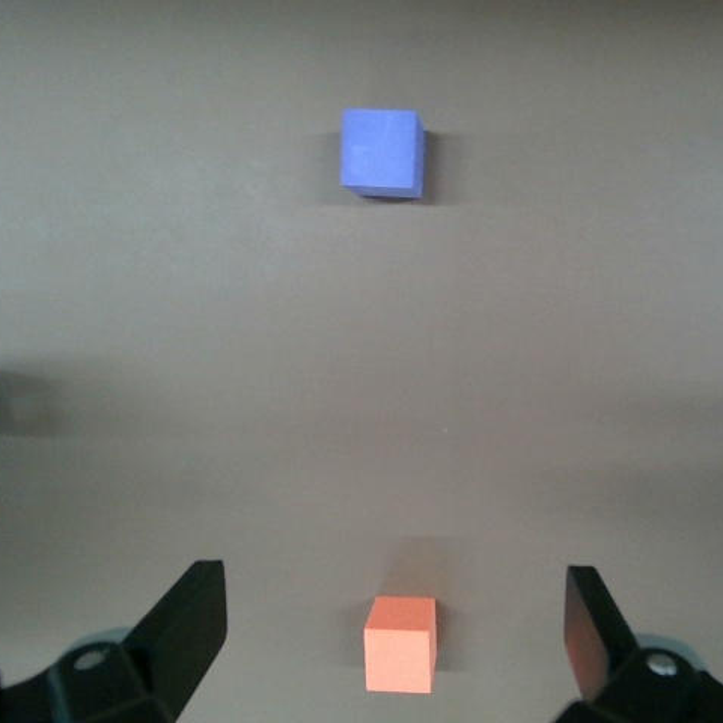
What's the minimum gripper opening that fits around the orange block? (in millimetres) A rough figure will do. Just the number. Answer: 68
